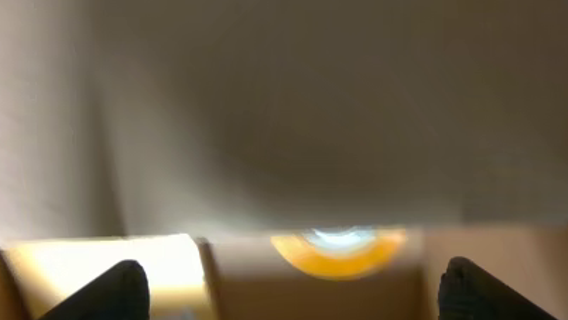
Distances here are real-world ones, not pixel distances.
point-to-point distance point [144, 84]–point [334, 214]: 4 centimeters.
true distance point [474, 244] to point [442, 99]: 9 centimeters.
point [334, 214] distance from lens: 8 centimeters.
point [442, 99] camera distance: 8 centimeters.
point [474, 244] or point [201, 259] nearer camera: Point [474, 244].
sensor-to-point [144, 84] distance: 8 centimeters.
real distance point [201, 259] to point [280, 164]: 13 centimeters.
